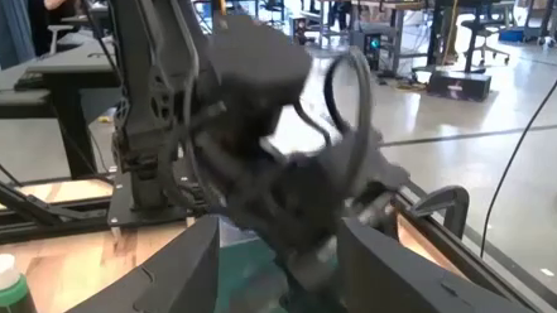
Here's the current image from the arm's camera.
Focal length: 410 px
| closest between point (363, 290) and point (299, 0) | point (363, 290) |
| camera depth of point (552, 20) | 552cm |
| point (500, 86) depth value | 439cm |
| farther one between point (513, 87) and point (359, 261) | point (513, 87) |
| camera-to-point (397, 32) distance | 472cm |
